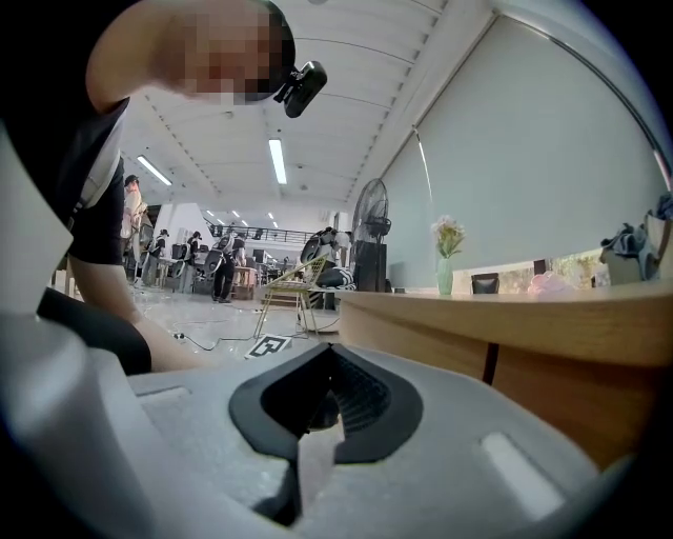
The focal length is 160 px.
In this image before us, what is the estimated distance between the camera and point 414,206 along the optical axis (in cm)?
164.5

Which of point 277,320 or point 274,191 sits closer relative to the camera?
point 277,320

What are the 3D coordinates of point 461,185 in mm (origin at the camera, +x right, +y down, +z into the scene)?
(1017, -661, 997)

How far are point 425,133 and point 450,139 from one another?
0.489 m

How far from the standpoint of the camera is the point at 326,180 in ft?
10.652

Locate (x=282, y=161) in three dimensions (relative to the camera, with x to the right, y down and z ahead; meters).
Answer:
(-0.876, -1.775, 2.297)

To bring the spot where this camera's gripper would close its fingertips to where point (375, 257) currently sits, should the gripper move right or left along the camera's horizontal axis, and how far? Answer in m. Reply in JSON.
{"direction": "right", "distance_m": 0.399}

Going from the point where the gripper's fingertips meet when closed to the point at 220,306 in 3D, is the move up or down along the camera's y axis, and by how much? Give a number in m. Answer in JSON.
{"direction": "down", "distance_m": 0.544}

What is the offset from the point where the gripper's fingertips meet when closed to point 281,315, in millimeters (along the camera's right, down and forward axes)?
(-744, 613, 2013)

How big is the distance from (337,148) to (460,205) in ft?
7.398

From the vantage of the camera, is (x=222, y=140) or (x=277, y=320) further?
(x=222, y=140)

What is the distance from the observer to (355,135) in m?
2.048

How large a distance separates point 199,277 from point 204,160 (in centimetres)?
268.9

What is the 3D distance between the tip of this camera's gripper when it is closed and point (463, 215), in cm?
141.9

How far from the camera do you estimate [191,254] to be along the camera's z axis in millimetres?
2955

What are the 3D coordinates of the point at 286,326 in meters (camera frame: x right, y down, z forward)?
(-0.495, 0.605, 1.538)

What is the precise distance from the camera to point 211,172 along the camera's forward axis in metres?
2.750

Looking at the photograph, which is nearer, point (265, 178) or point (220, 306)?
point (220, 306)

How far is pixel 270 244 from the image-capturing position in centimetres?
535.4

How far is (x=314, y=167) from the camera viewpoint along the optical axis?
9.351 feet

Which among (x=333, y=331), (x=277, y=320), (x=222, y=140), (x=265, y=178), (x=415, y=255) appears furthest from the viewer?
(x=265, y=178)

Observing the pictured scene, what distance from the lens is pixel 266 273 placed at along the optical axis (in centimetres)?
500.5

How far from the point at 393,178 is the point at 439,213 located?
1212mm

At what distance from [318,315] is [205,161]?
12.465 feet

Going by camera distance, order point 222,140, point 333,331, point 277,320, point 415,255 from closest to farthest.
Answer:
point 333,331 → point 415,255 → point 277,320 → point 222,140

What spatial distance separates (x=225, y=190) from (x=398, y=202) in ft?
13.830

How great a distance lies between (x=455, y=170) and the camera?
40.46 inches
